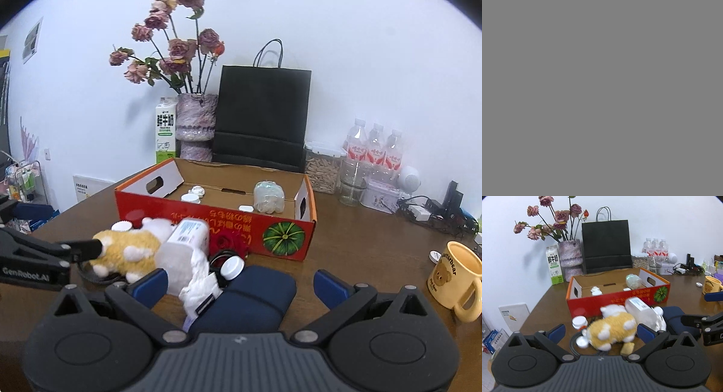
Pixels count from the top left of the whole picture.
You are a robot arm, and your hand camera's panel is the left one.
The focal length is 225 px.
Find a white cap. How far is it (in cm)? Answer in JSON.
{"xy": [232, 267], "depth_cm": 26.3}
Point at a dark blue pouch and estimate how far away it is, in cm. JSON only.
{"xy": [256, 298], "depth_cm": 21.4}
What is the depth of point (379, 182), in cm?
54.6
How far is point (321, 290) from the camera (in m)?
0.12
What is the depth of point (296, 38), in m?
0.50
